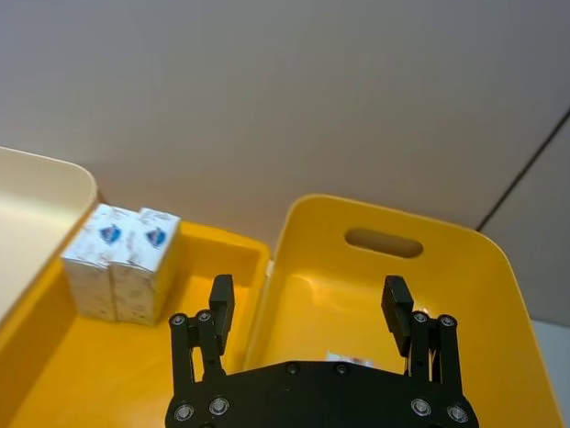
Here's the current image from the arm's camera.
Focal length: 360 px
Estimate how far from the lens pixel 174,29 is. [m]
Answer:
0.261 metres
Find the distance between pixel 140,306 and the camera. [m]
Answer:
0.318 metres
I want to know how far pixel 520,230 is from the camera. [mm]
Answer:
332 millimetres
